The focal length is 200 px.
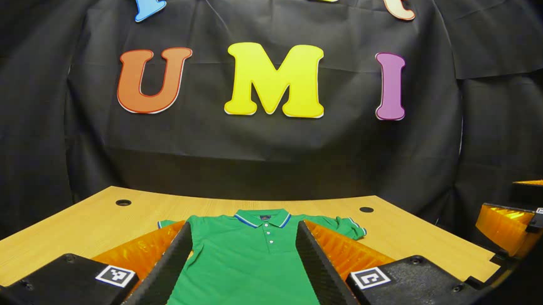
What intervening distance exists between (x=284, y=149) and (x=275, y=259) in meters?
0.42

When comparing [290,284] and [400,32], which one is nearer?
[290,284]

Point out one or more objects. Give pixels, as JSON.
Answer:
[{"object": "wooden table", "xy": [86, 223]}, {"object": "green polo shirt", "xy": [245, 287]}]

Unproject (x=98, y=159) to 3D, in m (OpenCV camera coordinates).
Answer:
(-0.706, 0.057, 0.604)

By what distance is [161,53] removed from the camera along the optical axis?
23.79 inches

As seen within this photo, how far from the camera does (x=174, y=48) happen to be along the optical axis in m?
0.61

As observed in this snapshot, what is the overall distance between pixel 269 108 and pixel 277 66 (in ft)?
0.59

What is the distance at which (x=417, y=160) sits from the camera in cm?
68.3

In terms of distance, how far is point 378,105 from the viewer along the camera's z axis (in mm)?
686

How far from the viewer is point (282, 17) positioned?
621mm

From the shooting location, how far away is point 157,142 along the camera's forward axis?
64.2 centimetres

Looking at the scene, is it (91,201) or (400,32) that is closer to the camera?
(91,201)

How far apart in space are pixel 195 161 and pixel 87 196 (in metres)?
0.59

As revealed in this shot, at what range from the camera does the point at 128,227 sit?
16.21 inches

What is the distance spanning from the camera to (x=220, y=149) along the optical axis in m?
0.68

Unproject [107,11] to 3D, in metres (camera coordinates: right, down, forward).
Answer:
(-0.733, -0.716, 0.451)

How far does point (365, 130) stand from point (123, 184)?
98.5 cm
